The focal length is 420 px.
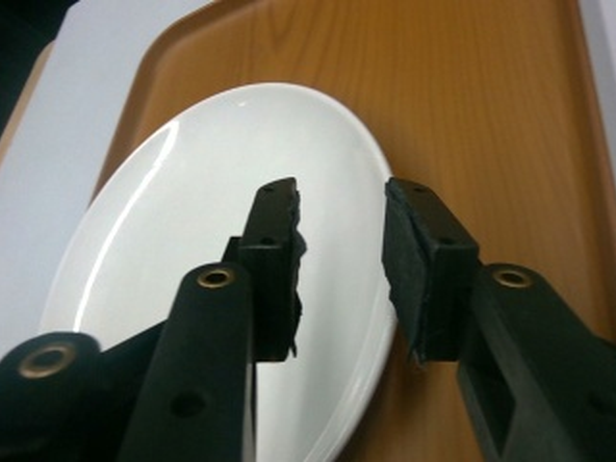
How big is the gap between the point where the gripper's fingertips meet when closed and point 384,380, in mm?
63

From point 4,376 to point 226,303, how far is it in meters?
0.032

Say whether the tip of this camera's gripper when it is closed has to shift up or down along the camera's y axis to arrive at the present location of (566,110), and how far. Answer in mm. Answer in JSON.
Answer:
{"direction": "up", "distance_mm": 36}

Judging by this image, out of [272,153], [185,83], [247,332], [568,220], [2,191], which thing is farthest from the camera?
[2,191]

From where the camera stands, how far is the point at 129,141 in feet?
0.937

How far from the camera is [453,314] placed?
0.275 ft

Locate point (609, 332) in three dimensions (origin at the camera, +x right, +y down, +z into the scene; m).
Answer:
(0.081, 0.027, 0.110)

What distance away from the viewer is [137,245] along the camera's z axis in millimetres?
230

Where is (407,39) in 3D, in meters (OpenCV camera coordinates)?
(0.046, -0.089, 0.193)

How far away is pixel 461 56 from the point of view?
173 millimetres

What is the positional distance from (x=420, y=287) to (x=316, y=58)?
0.173 metres

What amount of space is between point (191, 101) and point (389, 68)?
140 millimetres

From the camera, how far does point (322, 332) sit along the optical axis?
15.2 centimetres

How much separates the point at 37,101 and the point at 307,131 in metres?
0.401

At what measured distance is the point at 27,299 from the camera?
285 mm

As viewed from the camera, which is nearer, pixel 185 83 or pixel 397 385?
pixel 397 385

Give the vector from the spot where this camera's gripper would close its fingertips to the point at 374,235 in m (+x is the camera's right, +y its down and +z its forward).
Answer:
(0.018, 0.006, 0.045)

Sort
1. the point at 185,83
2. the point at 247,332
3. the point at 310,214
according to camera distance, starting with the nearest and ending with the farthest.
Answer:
the point at 247,332
the point at 310,214
the point at 185,83

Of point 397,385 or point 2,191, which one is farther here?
point 2,191

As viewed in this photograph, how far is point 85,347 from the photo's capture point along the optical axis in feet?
0.206

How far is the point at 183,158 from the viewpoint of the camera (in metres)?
0.231

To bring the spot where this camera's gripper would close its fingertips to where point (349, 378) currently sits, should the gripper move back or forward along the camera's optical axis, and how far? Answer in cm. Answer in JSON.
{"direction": "forward", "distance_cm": 2.8}

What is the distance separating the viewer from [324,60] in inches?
8.61

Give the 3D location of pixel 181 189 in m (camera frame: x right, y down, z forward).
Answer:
(-0.069, -0.023, 0.230)

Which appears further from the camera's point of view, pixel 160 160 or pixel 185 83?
pixel 185 83

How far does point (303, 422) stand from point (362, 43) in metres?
0.175

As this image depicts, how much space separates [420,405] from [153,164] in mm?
188
